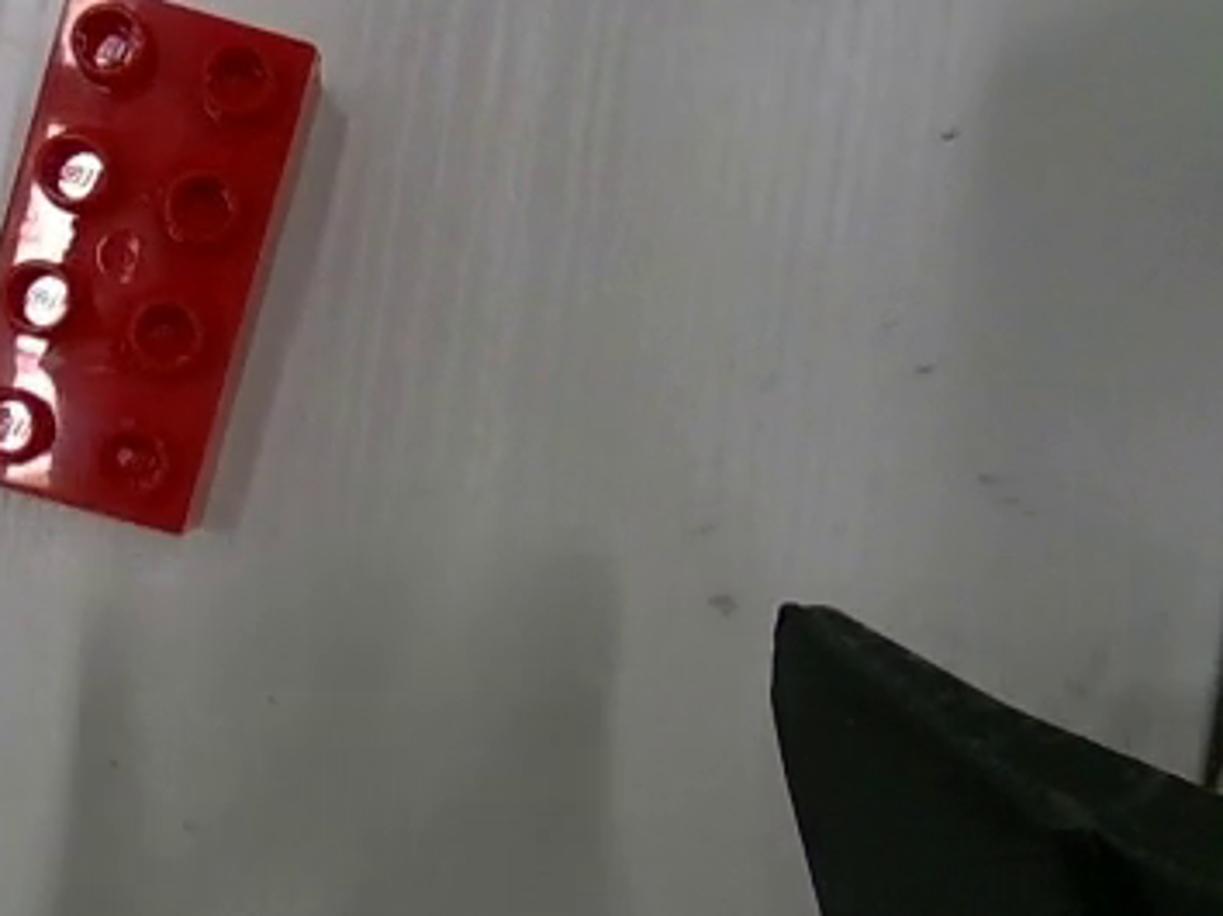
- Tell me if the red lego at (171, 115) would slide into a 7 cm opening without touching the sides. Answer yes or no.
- Yes.
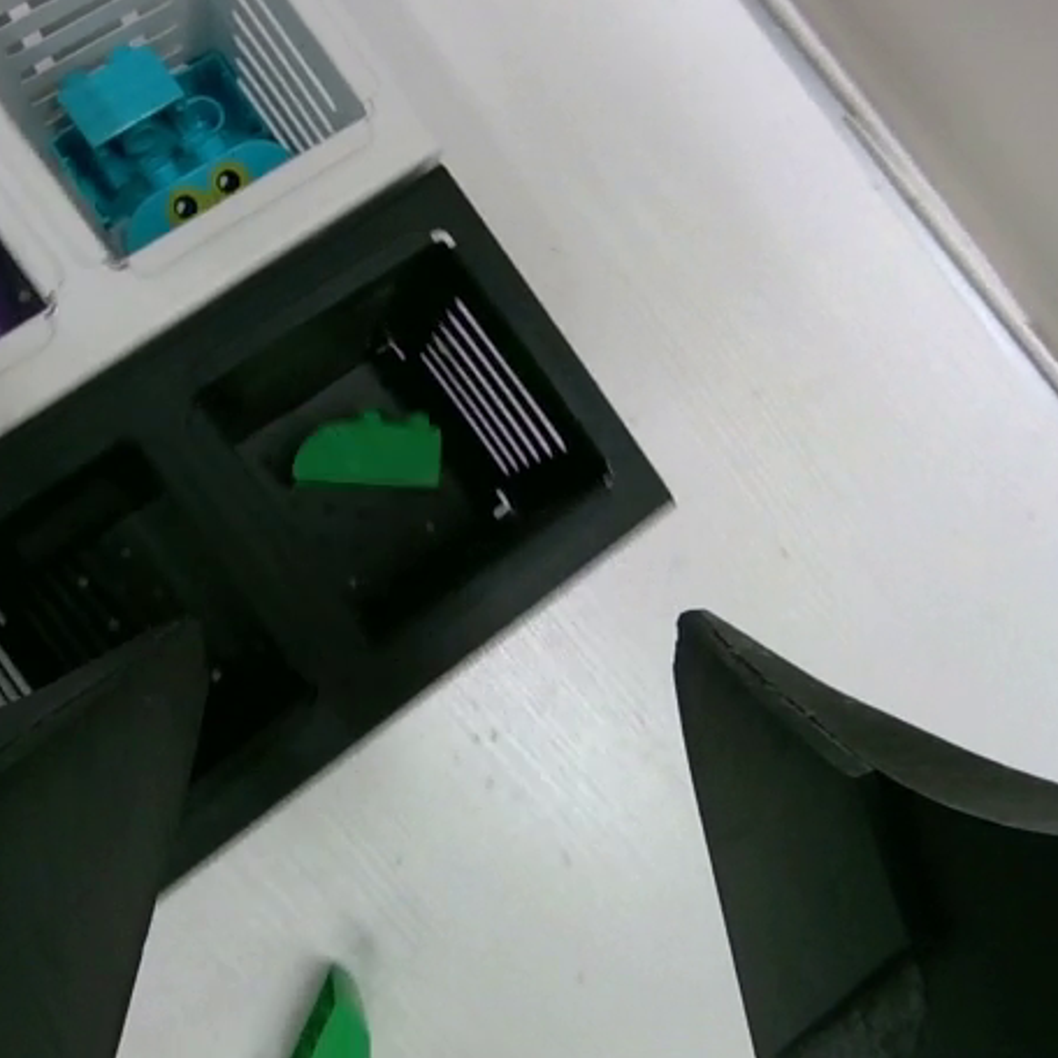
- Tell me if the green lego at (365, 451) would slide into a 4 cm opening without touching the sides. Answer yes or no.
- Yes.
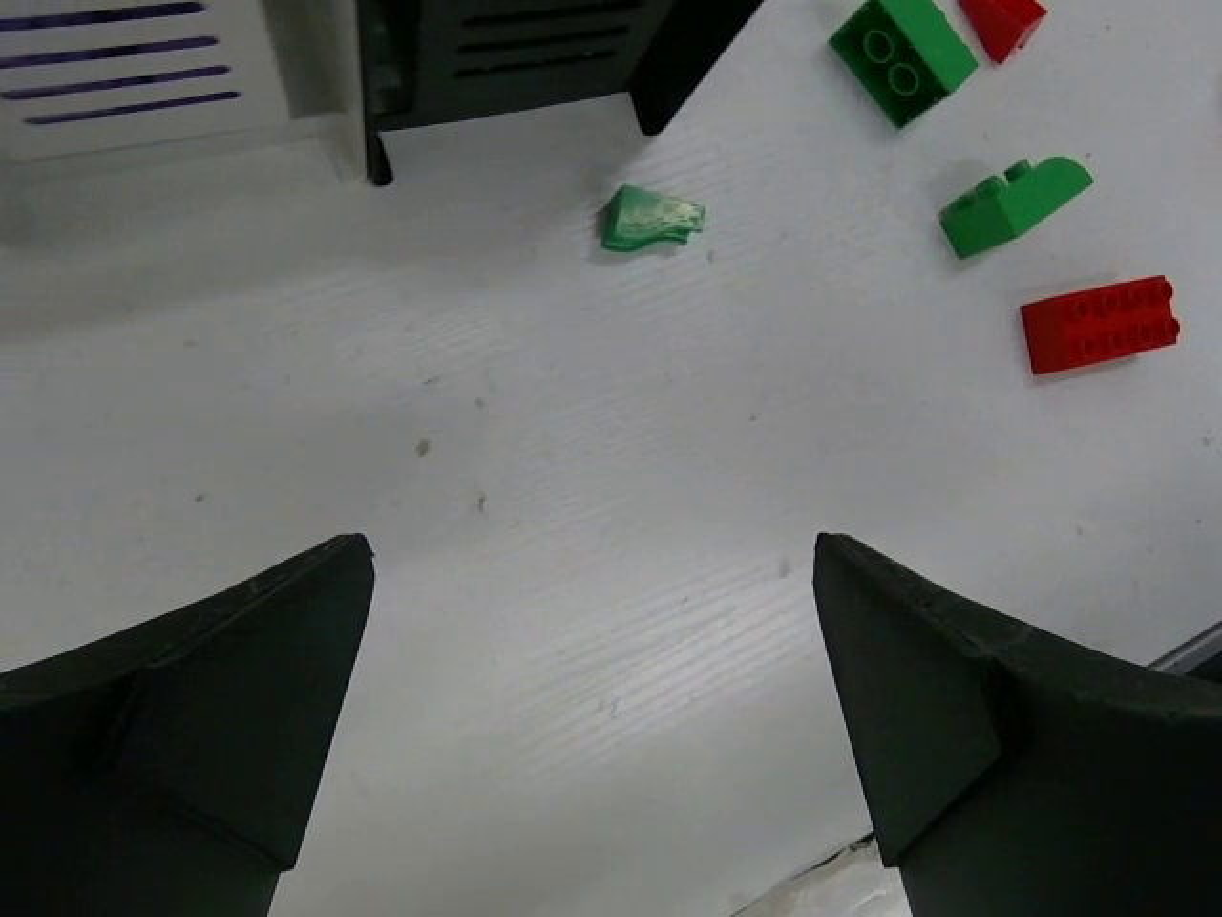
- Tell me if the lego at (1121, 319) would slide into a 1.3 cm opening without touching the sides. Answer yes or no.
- No.
